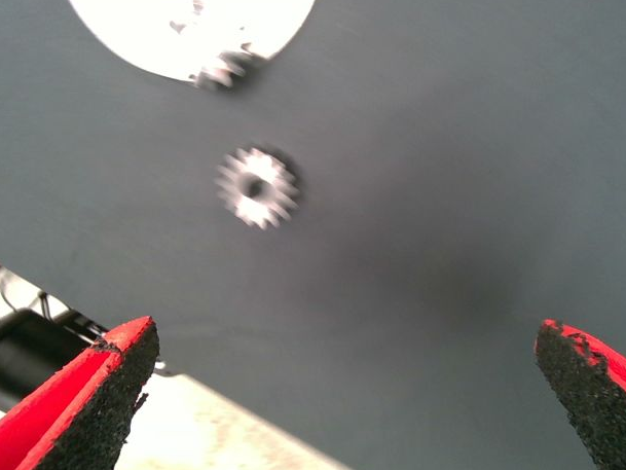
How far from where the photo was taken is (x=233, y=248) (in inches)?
10.12

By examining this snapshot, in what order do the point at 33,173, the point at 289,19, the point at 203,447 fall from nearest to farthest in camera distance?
the point at 289,19 → the point at 33,173 → the point at 203,447

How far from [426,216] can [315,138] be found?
79 mm

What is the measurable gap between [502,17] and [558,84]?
1.74 inches

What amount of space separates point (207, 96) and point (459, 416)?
0.898ft

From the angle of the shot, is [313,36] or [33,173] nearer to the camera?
[313,36]

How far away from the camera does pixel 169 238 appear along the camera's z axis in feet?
0.856

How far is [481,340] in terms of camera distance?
0.256 meters

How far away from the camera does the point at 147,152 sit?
23.9 cm

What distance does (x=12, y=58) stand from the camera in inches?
8.90

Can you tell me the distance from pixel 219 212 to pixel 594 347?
8.19 inches

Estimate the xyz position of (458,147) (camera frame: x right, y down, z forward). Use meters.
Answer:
(0.080, -0.048, 0.213)

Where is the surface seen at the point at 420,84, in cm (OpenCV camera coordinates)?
(5.7, -7.9, 20.4)

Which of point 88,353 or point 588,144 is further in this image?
point 588,144

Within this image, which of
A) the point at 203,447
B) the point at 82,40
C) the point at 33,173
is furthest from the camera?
the point at 203,447

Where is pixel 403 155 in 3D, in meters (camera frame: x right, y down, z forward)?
(0.051, -0.044, 0.220)

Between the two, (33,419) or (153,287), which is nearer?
(33,419)

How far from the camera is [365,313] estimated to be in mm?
262

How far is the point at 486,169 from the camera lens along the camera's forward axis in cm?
21.5

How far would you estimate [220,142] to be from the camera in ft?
0.757

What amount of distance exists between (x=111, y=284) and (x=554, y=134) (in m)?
0.296

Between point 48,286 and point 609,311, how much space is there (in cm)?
37.9

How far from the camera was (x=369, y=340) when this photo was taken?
270 millimetres
